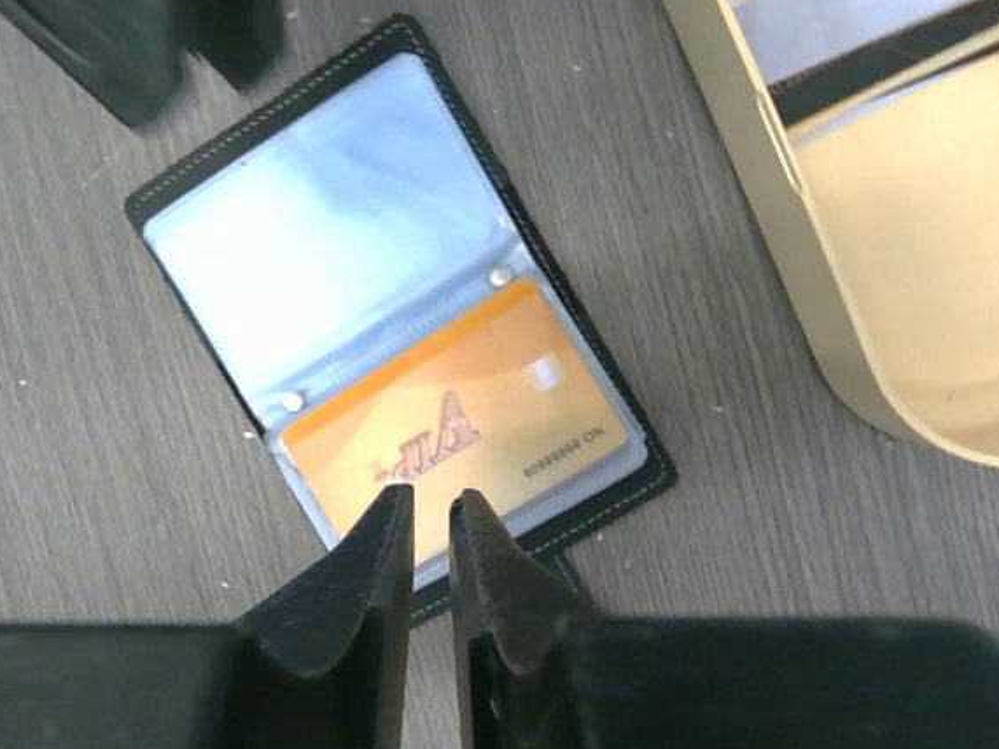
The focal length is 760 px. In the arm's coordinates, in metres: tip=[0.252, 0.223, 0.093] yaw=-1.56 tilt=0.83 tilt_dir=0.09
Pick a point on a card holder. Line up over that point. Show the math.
Card holder: pixel (406, 350)
Where the gripper would land: (448, 466)
Error right in the image: about -0.013 m
Error up in the image: about 0.033 m
Image right, in the arm's axes = (cos(yaw), sin(yaw)) = (cos(-1.56), sin(-1.56)) = (0.011, -1.000)
Image up, in the arm's axes = (-sin(yaw), cos(yaw)) = (1.000, 0.011)
Move = error right * image right + error up * image up = -0.013 * (0.011, -1.000) + 0.033 * (1.000, 0.011) = (0.033, 0.013) m
Target = tip + move = (0.252, 0.223) + (0.033, 0.013) = (0.285, 0.236) m
Distance to move = sqrt(0.033^2 + 0.013^2) = 0.035 m
Lined up before moving (within 0.02 m)? 0.035 >= 0.02, so no
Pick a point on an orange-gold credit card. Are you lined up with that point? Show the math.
Orange-gold credit card: pixel (485, 413)
Where the gripper would land: (448, 466)
Error right in the image: about 0.010 m
Error up in the image: about 0.015 m
Image right, in the arm's axes = (cos(yaw), sin(yaw)) = (cos(-1.56), sin(-1.56)) = (0.011, -1.000)
Image up, in the arm's axes = (-sin(yaw), cos(yaw)) = (1.000, 0.011)
Move = error right * image right + error up * image up = 0.010 * (0.011, -1.000) + 0.015 * (1.000, 0.011) = (0.015, -0.010) m
Target = tip + move = (0.252, 0.223) + (0.015, -0.010) = (0.267, 0.213) m
Distance to move = sqrt(0.015^2 + (-0.010)^2) = 0.018 m
Lined up (within 0.02 m)? 0.018 < 0.02, so yes
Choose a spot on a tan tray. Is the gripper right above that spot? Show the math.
Tan tray: pixel (973, 219)
Where the gripper would land: (448, 466)
Error right in the image: about 0.142 m
Error up in the image: about 0.068 m
Image right, in the arm's axes = (cos(yaw), sin(yaw)) = (cos(-1.56), sin(-1.56)) = (0.011, -1.000)
Image up, in the arm's axes = (-sin(yaw), cos(yaw)) = (1.000, 0.011)
Move = error right * image right + error up * image up = 0.142 * (0.011, -1.000) + 0.068 * (1.000, 0.011) = (0.070, -0.141) m
Target = tip + move = (0.252, 0.223) + (0.070, -0.141) = (0.322, 0.082) m
Distance to move = sqrt(0.070^2 + (-0.141)^2) = 0.157 m
Lined up (within 0.02 m)? 0.157 >= 0.02, so no
